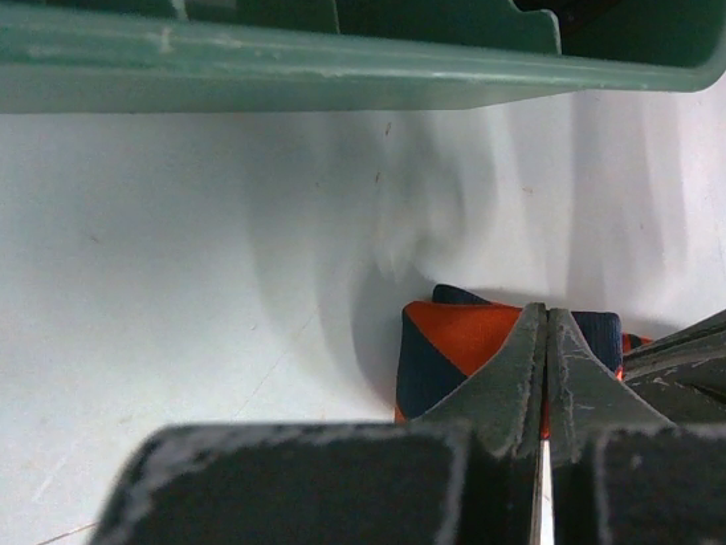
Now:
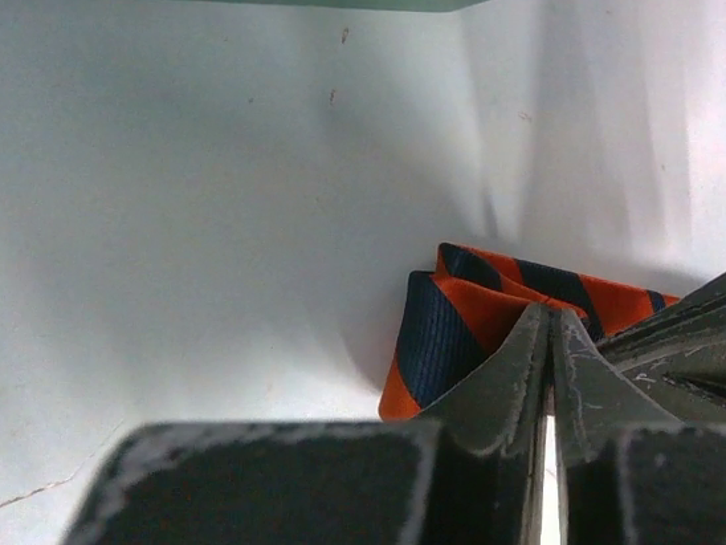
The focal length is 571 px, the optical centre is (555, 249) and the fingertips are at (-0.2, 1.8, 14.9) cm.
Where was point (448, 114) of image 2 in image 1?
[464, 189]
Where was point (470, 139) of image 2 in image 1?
[481, 209]
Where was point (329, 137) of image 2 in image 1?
[370, 209]
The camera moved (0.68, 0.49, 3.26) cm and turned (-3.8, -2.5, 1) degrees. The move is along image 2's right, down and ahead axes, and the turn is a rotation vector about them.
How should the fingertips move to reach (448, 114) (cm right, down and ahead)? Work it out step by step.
In image 1: (464, 189)
Lens distortion: small
Without the rotation = (464, 189) rotated by (3.8, 2.5, -1) degrees = (487, 152)
Parallax in x = 487 - 448 = 39 px
Pixels from centre = 487 - 555 = -68 px
Depth = (focal length * move right - pixels from centre * move ahead) / parallax = (571 * 0.68 - (-68) * 3.26) / 39 = (388.28 - (-221.68)) / 39 = 609.96 / 39 = 15.6 cm
Right of the camera = (x - centre x) * depth / focal length = (448 - 555) * 15.6 / 571 = -2.9 cm
Down from the camera = (y - centre y) * depth / focal length = (114 - 249) * 15.6 / 571 = -3.7 cm
Offset = (right, down, depth) - fingertips = (-2.9, -3.7, 15.6) - (-0.2, 1.8, 14.9) = (-2.7, -5.5, 0.7) cm
Between the fingers? no
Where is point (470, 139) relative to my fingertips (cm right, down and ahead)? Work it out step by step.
In image 1: (481, 209)
Lens distortion: small
Without the rotation = (481, 209) rotated by (3.8, 2.5, -1) degrees = (505, 172)
Parallax in x = 505 - 470 = 35 px
Pixels from centre = 505 - 555 = -50 px
Depth = (focal length * move right - pixels from centre * move ahead) / parallax = (571 * 0.68 - (-50) * 3.26) / 35 = (388.28 - (-163)) / 35 = 551.28 / 35 = 15.8 cm
Right of the camera = (x - centre x) * depth / focal length = (470 - 555) * 15.8 / 571 = -2.4 cm
Down from the camera = (y - centre y) * depth / focal length = (139 - 249) * 15.8 / 571 = -3.0 cm
Offset = (right, down, depth) - fingertips = (-2.4, -3.0, 15.8) - (-0.2, 1.8, 14.9) = (-2.2, -4.8, 0.9) cm
Between the fingers? no
